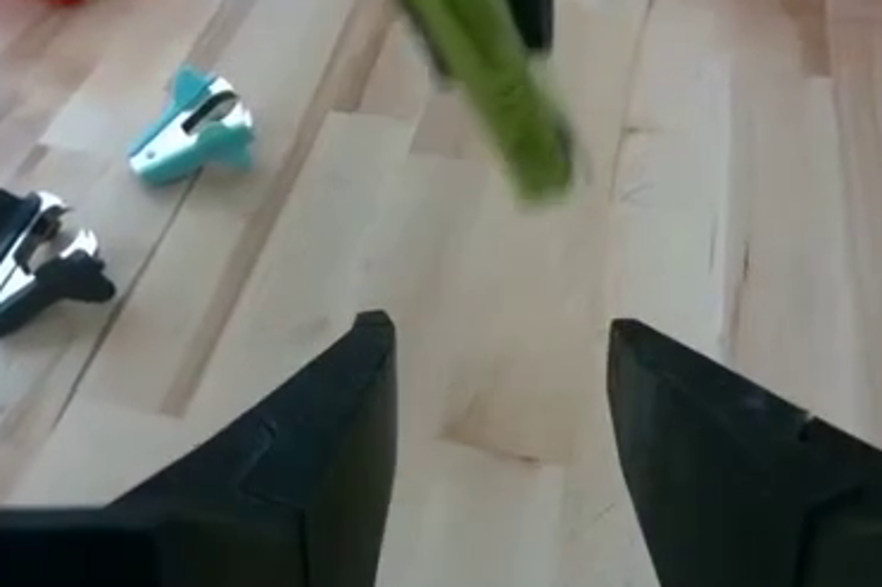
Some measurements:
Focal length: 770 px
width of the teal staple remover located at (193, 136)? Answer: About 0.043 m.
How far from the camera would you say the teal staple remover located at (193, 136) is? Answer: About 0.327 m.
